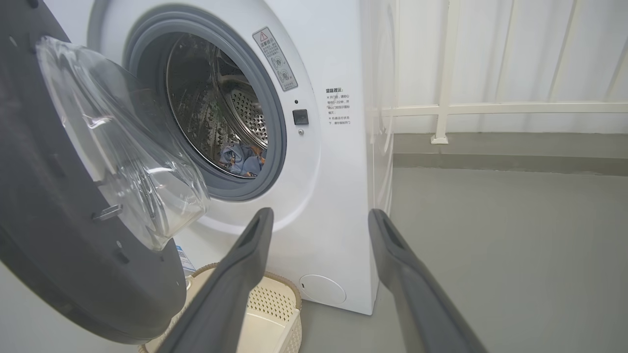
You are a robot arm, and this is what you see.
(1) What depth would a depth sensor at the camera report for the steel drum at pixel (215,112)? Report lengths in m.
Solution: 0.804
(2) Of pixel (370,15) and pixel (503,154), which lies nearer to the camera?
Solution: pixel (370,15)
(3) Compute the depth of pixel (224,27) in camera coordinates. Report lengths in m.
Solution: 0.327
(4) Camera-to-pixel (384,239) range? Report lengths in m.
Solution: 0.087
